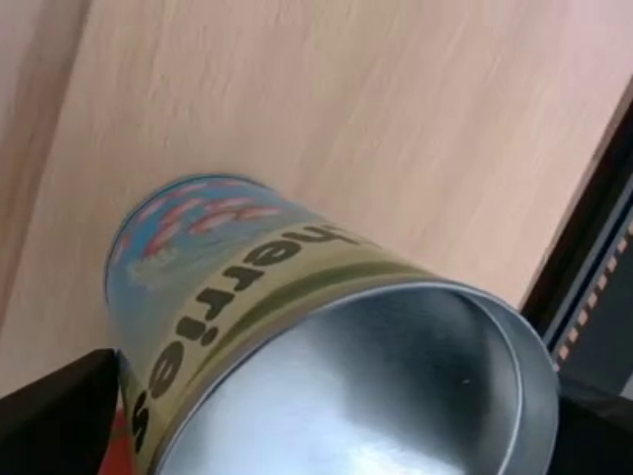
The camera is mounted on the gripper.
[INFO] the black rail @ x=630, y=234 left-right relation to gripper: Right.
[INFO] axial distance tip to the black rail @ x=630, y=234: 16.4 cm.
